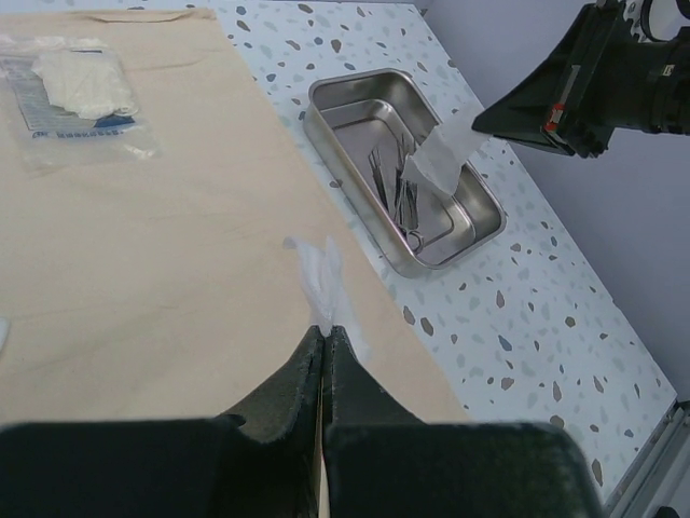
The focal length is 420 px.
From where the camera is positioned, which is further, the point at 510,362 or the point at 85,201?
the point at 510,362

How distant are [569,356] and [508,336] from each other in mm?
96

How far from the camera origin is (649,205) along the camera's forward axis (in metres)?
0.55

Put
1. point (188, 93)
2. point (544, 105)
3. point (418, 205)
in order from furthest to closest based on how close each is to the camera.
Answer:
1. point (418, 205)
2. point (188, 93)
3. point (544, 105)

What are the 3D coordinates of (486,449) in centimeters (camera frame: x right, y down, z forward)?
(1.0, 1.4, 3.2)

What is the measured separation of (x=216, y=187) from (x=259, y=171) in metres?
0.05

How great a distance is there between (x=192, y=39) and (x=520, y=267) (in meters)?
0.46

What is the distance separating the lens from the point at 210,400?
31.3cm

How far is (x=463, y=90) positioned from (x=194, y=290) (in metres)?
0.51

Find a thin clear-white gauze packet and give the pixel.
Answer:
(321,275)

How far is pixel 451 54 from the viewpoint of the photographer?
0.70 metres

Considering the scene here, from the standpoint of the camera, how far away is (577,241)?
61.8 cm

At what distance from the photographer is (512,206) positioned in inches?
22.71

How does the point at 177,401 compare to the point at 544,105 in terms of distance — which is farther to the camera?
the point at 544,105

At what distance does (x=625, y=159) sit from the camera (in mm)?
553

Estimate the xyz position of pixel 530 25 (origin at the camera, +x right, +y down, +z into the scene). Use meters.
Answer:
(0.257, -0.340, 0.596)

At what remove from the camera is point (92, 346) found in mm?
294

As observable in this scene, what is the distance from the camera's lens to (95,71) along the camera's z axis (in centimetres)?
38.0

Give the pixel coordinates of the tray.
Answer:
(325, 120)
